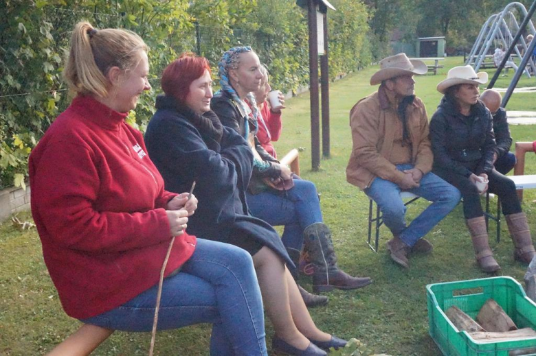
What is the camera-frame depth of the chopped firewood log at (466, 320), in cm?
285.9
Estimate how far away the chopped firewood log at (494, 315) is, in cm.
288.5
